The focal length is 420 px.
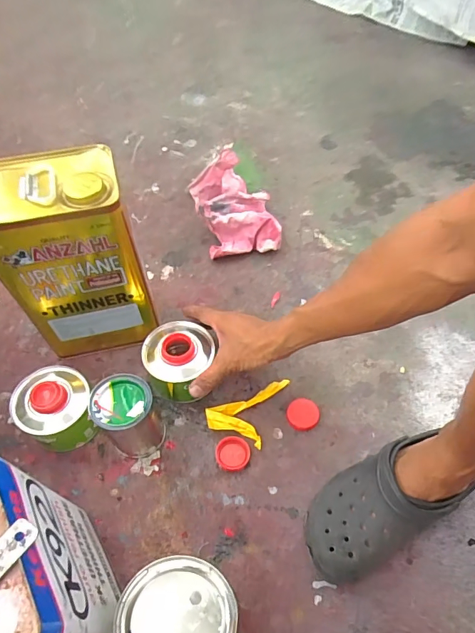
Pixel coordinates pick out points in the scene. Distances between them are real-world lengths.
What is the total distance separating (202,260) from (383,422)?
41.7cm

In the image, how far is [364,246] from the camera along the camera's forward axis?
2.612ft

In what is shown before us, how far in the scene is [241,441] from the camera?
55.8cm

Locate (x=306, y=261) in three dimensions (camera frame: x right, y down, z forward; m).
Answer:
(0.123, -0.083, 0.765)

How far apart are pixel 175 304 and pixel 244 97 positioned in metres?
0.596

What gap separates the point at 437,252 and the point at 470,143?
0.769m

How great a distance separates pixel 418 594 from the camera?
0.440 metres

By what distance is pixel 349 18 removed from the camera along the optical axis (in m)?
1.291

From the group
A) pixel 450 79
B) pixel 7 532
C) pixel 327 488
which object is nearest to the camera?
pixel 7 532

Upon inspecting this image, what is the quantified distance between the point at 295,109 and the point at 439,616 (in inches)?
40.35

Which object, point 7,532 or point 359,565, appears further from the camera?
point 359,565

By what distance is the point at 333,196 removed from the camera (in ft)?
2.862

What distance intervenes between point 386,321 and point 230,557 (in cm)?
33.4

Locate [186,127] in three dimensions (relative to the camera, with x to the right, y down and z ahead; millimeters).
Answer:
(-104, -382, 1021)

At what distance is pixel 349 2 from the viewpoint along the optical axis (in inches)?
53.76

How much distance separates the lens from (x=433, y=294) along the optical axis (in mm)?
373

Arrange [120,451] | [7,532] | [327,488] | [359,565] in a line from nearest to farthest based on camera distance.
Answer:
1. [7,532]
2. [359,565]
3. [327,488]
4. [120,451]

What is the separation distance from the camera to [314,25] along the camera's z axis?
4.212ft

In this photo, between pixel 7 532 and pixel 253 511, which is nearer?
pixel 7 532

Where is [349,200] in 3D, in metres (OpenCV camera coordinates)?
(0.221, -0.207, 0.869)

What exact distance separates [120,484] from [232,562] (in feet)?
0.594

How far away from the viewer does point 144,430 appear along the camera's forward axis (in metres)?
0.515

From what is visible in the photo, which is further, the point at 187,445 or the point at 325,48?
the point at 325,48
